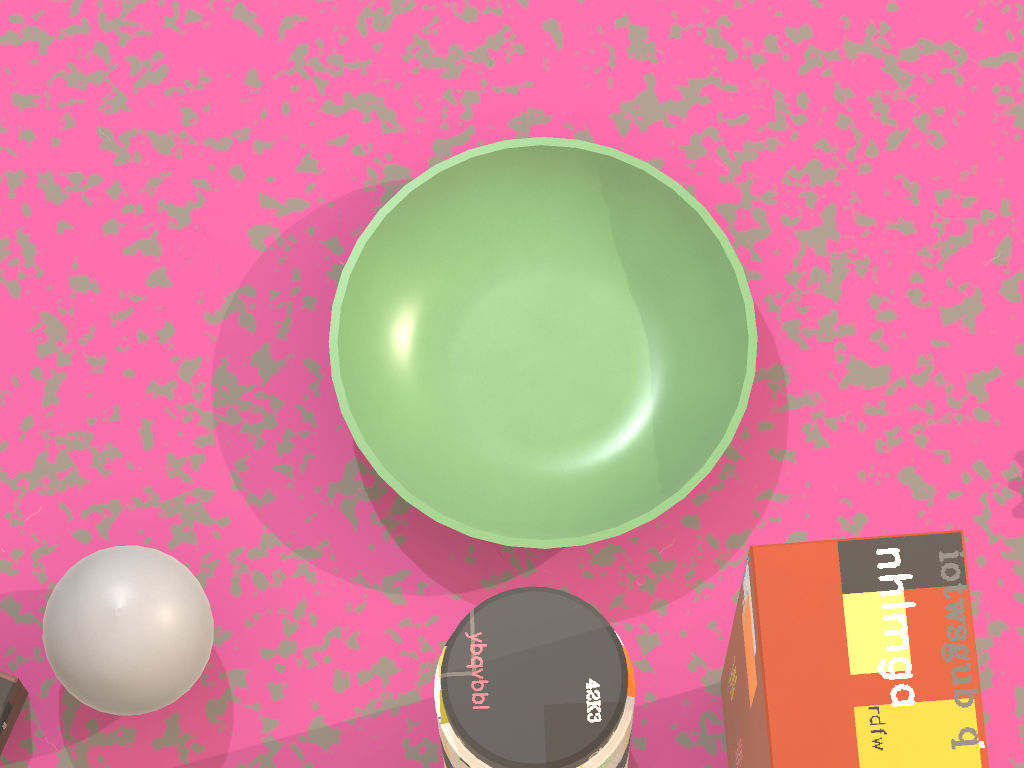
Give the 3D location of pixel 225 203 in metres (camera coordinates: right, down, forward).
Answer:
(-0.101, -0.063, 1.370)

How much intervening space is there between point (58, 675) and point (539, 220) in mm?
231

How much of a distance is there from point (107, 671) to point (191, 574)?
47 mm

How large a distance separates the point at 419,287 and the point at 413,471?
69 mm

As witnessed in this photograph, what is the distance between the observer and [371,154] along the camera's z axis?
4.510ft

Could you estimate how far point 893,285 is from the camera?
136.0 cm

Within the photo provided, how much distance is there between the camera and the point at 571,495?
133.1 centimetres

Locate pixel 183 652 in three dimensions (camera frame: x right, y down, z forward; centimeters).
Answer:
(-10.8, 8.8, 128.1)

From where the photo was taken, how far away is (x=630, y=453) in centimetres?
133.8

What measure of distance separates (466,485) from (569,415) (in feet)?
0.146

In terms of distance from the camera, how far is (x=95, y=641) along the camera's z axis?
4.178 feet

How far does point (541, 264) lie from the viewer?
4.458ft

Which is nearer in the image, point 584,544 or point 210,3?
point 584,544

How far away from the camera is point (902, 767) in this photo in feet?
3.638

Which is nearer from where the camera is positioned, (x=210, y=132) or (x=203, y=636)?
(x=203, y=636)

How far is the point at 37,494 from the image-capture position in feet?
4.405
